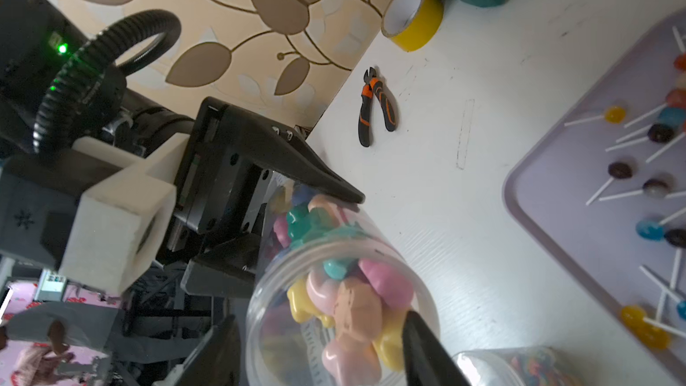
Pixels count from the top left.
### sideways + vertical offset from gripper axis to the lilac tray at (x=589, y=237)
0.235 metres right / 0.078 metres down

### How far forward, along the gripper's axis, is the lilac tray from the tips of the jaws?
Roughly 0.140 metres

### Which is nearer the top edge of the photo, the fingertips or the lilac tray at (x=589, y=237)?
The lilac tray at (x=589, y=237)

